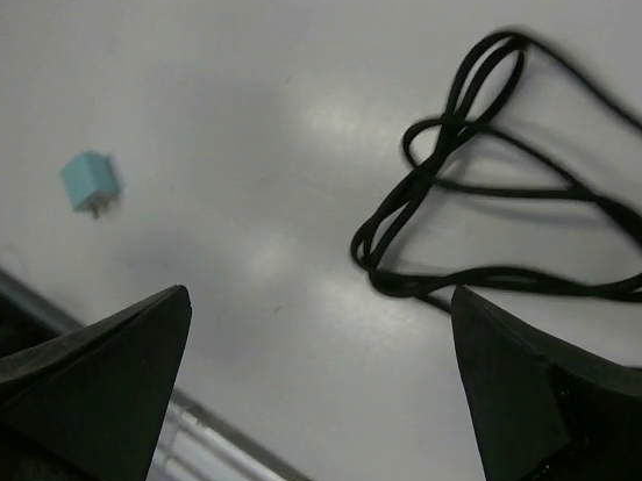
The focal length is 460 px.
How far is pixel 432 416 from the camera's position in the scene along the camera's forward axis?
307mm

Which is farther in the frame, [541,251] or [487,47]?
[541,251]

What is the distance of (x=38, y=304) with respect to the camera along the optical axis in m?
0.49

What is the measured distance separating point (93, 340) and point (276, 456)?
0.31 m

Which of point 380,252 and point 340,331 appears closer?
point 380,252

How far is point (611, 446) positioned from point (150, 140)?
431 mm

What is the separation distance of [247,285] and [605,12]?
30.8cm

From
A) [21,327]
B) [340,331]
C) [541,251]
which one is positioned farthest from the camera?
[21,327]

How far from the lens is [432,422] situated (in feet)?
1.01

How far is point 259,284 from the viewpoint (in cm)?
37.0

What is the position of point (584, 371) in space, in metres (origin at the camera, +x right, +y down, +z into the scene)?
(0.047, 0.023, 0.079)

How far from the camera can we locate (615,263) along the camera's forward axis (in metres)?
0.26

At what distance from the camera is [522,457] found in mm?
90

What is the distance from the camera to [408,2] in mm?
318

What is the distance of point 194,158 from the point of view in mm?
401

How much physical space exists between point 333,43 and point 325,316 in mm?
206

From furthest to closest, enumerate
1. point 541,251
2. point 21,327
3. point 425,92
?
point 21,327, point 425,92, point 541,251

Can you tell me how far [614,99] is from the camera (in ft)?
0.85

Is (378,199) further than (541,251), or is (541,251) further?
(378,199)

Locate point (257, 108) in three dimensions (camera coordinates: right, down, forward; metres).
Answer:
(-0.051, -0.107, 0.373)

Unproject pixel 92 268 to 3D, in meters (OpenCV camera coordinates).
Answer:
(-0.227, 0.028, 0.457)

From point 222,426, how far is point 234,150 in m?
0.23

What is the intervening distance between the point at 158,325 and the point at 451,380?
0.757 ft
